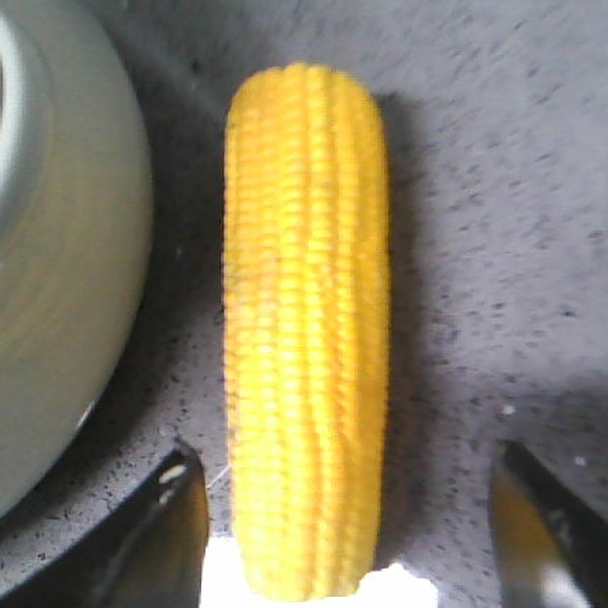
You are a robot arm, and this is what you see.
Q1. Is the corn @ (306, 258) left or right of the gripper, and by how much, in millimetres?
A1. 10 mm left

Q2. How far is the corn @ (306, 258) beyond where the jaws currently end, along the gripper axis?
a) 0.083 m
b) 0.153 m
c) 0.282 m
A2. a

